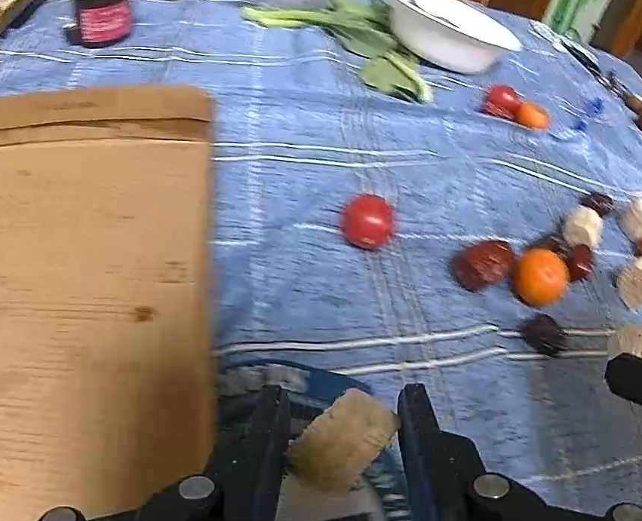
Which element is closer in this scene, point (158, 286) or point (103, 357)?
point (103, 357)

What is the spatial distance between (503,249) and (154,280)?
0.629 feet

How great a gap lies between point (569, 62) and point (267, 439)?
666mm

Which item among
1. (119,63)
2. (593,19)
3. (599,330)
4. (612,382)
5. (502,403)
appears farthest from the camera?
(593,19)

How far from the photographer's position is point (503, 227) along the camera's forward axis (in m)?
0.297

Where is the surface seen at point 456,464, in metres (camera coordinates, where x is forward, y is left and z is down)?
(0.079, -0.026, 0.039)

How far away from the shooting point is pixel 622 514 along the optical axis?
57mm

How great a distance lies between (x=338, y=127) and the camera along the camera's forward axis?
333mm

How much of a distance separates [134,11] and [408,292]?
1.366 ft

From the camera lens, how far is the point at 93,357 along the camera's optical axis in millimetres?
191

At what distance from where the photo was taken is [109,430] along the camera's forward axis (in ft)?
0.563

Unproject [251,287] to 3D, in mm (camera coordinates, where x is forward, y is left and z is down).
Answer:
(231, 35, 13)

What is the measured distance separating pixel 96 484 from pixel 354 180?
22.9 centimetres

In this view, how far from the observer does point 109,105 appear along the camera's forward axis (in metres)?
0.264

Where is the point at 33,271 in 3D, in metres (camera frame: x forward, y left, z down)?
(0.211, 0.152, 0.004)

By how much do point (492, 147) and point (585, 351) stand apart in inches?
7.16

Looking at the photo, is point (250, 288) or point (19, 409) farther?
point (250, 288)

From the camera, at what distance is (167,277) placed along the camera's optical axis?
22.6cm

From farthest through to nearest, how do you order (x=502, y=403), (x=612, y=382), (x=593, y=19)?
(x=593, y=19)
(x=502, y=403)
(x=612, y=382)

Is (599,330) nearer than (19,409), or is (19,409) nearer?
(19,409)

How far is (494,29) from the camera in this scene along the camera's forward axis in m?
0.446

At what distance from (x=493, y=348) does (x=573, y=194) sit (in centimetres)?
19.1

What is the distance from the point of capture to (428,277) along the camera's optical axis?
0.257 m
